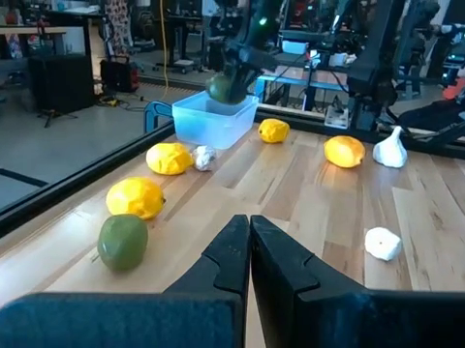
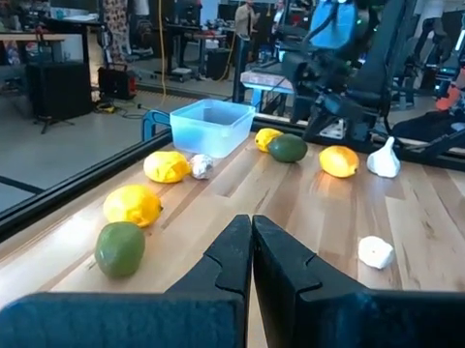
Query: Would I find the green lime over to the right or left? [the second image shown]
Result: left
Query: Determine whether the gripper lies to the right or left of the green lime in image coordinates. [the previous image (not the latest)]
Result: right
